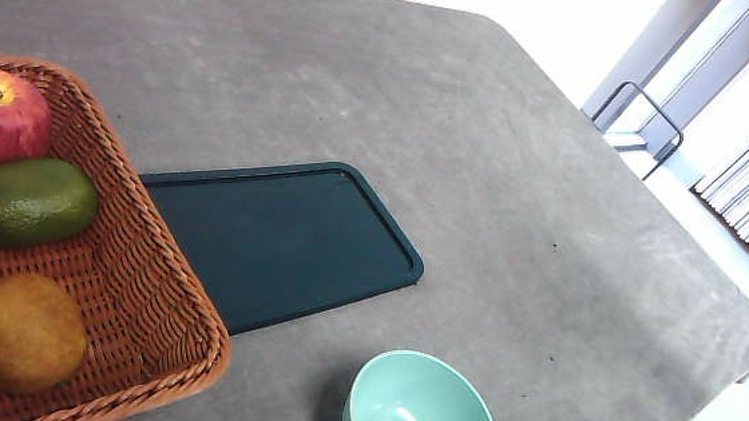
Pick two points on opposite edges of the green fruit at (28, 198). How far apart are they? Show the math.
Actual size: about 5.6 cm
Opposite edges: (23, 161), (36, 245)
Size in the image = sqrt((36 - 23)^2 + (245 - 161)^2) = 85 px
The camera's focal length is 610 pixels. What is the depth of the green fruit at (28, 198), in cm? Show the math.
Distance = focal length * actual size / size in the image = 610 * 5.6 / 85 = 40.2 cm
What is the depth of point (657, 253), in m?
0.922
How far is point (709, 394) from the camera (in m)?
0.747
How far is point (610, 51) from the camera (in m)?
1.523
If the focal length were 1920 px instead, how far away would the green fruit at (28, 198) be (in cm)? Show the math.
Distance = focal length * actual size / size in the image = 1920 * 5.6 / 85 = 126.5 cm
